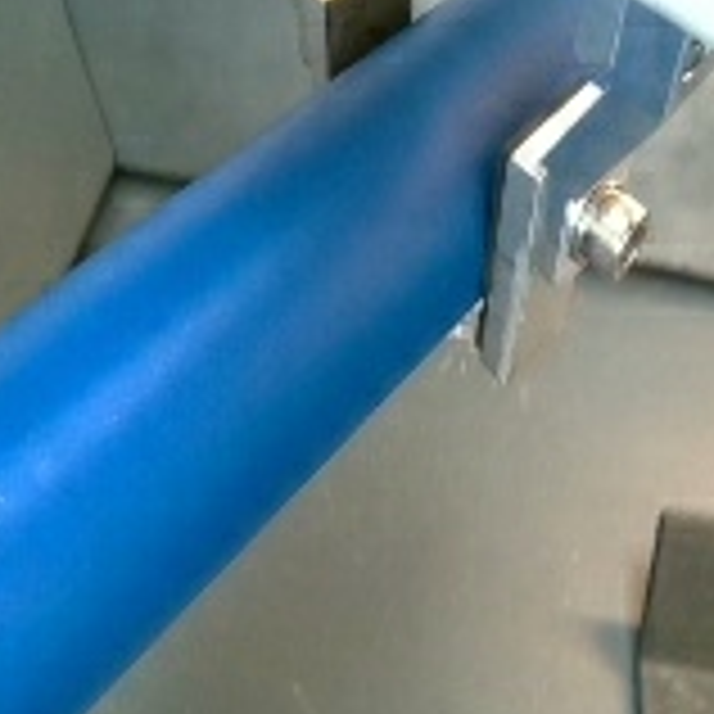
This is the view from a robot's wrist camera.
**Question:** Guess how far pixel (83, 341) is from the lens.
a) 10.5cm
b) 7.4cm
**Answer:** a)

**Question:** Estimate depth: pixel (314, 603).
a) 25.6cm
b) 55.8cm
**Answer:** a)

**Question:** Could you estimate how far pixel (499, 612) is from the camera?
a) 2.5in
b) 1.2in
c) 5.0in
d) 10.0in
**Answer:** d)

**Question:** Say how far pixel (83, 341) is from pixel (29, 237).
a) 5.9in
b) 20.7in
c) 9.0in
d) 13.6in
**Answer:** c)

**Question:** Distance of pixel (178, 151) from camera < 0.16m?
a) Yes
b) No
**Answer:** b)

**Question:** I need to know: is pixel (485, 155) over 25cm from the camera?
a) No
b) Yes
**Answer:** a)

